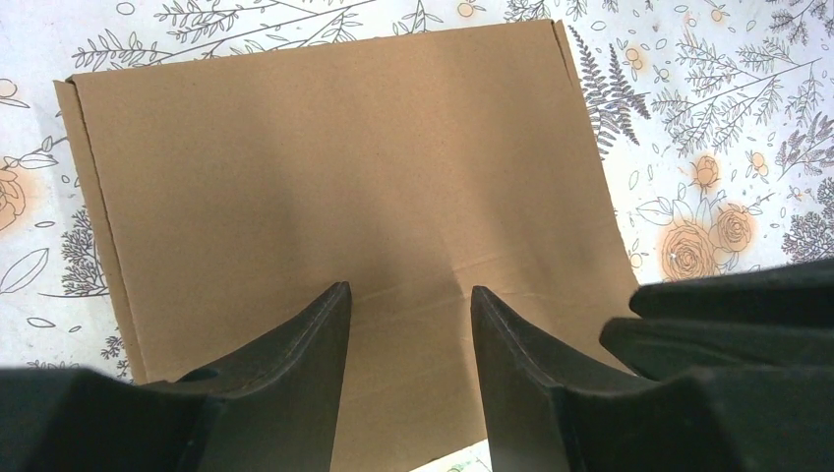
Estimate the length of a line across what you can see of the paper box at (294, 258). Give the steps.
Actual size ≈ 19.5 cm
Edges: (114, 306), (603, 178)
Size in the image = √((603 − 114)² + (306 − 178)²) = 505 px
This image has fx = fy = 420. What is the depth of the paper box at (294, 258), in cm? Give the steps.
Distance from the camera = focal length × actual size / size in the image = 420 × 19.5 / 505 = 16.2 cm
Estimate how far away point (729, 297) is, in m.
0.129
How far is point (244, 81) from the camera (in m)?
0.153
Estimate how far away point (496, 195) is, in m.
0.175
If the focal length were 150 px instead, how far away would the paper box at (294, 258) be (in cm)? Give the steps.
Distance from the camera = focal length × actual size / size in the image = 150 × 19.5 / 505 = 5.8 cm
